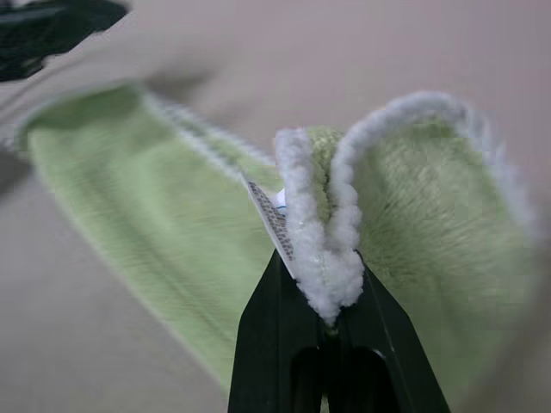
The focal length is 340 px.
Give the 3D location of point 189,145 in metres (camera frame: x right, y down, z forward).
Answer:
(-0.055, -0.041, 0.230)

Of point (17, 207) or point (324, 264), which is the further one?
point (17, 207)

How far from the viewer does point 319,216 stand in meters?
0.076

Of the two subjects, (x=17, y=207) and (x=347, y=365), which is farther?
(x=17, y=207)

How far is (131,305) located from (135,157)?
0.317 ft

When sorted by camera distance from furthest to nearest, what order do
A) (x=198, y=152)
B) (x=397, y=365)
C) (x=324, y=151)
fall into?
1. (x=198, y=152)
2. (x=324, y=151)
3. (x=397, y=365)

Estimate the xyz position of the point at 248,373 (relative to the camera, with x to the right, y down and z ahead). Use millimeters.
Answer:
(-4, 28, 57)

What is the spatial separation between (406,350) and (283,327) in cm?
2.2

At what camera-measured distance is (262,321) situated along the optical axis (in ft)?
0.207

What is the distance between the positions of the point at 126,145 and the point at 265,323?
0.677 feet

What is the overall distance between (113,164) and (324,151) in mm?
179

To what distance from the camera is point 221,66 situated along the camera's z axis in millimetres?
281

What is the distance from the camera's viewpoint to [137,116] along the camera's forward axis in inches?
9.87

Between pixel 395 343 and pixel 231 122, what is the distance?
8.23 inches

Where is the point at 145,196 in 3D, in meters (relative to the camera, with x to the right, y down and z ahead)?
(-0.078, -0.006, 0.209)

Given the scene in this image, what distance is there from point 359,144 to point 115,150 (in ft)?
0.622

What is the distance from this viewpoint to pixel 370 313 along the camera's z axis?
6.4 cm

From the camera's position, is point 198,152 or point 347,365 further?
point 198,152

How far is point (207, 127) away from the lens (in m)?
0.242

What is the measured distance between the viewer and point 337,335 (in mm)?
64

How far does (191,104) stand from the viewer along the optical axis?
10.24 inches

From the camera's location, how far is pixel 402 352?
0.059m

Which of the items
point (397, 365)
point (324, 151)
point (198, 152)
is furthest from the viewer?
point (198, 152)
